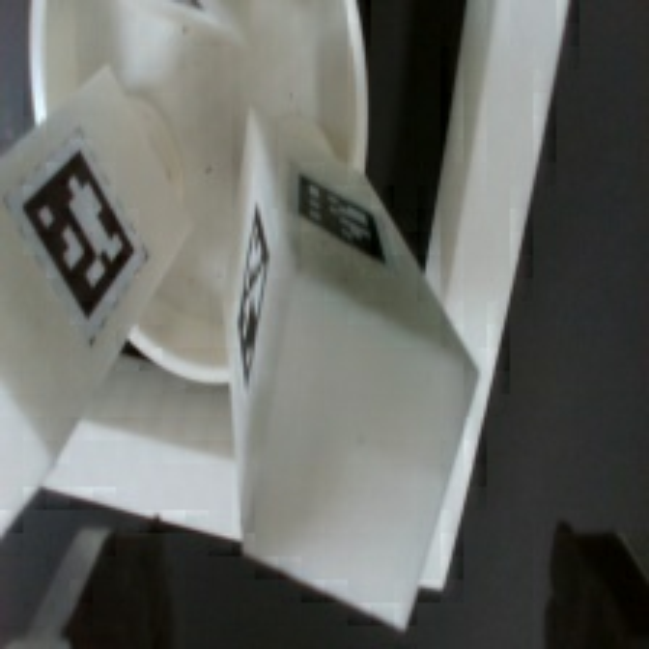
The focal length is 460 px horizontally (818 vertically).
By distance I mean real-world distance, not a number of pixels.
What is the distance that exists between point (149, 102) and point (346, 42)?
0.07m

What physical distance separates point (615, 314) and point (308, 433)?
0.16 meters

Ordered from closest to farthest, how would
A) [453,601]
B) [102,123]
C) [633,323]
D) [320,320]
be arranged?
[320,320]
[102,123]
[633,323]
[453,601]

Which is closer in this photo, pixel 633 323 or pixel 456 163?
pixel 456 163

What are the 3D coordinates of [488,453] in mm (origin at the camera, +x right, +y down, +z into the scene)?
(70, 33, 202)

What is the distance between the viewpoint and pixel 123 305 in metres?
0.12

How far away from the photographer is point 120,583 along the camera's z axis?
0.07 metres

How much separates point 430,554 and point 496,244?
0.241 feet

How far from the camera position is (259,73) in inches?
6.15

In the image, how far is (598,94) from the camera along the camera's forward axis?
0.17 metres

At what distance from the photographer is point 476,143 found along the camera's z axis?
0.14m

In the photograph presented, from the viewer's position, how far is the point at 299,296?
0.08 metres

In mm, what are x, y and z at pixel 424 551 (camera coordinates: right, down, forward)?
(19, 26, 91)

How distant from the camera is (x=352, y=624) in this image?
22.7cm

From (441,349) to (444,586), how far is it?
15.9 centimetres

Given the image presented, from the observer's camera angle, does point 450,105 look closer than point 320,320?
No

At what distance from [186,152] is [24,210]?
65 millimetres

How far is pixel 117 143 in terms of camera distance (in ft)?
0.42

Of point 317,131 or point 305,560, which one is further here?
point 317,131

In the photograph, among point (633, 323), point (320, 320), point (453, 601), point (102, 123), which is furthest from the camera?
point (453, 601)

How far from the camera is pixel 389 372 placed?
0.270 ft

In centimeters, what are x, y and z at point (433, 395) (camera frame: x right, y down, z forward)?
(1.9, 0.8, 8.3)

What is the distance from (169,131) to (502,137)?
0.11 meters
